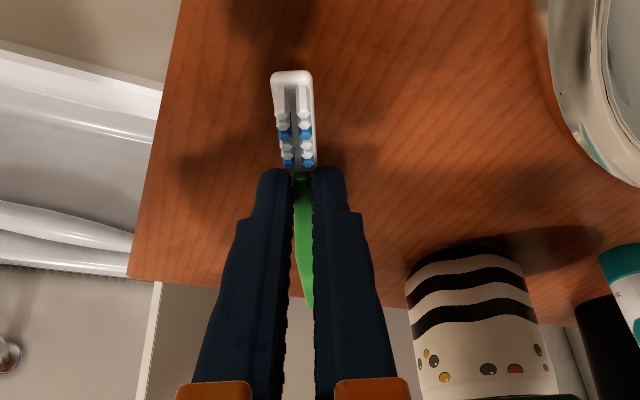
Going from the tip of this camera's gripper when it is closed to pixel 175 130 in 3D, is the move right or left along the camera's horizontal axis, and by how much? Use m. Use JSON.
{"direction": "left", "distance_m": 0.052}

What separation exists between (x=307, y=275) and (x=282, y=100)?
12.4 cm

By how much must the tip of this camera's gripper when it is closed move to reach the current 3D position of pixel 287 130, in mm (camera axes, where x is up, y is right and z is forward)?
(15, -3, -41)

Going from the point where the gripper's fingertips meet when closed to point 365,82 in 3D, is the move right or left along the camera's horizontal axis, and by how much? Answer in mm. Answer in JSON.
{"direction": "right", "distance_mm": 23}

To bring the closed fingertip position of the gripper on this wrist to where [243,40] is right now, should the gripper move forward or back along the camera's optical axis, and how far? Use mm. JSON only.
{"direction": "back", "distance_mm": 23}

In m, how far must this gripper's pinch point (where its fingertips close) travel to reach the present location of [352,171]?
0.047

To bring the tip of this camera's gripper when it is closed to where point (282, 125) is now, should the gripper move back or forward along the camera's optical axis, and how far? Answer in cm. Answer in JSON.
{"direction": "back", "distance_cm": 4.5}

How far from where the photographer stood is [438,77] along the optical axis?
16.3 centimetres

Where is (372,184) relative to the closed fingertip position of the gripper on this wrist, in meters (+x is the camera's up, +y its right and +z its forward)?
(0.003, 0.032, 0.051)

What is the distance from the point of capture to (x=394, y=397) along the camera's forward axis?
71mm

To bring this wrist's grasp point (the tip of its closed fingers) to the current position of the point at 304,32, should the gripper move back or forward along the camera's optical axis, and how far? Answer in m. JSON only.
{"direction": "back", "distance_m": 0.024}

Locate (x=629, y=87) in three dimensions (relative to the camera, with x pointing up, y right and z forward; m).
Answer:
(0.050, 0.138, 0.198)

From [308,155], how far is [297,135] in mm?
11

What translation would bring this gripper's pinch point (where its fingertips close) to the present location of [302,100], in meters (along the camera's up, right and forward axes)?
(0.022, 0.002, -0.047)

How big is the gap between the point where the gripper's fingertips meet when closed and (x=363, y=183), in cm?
5.7

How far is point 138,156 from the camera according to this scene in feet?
4.113

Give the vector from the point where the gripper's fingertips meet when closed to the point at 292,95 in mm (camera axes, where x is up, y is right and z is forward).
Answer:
(25, -1, -41)

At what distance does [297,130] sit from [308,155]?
0.010 m

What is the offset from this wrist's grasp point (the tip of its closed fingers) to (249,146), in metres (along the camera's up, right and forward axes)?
(0.018, -0.024, 0.022)

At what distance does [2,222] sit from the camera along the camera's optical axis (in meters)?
1.018
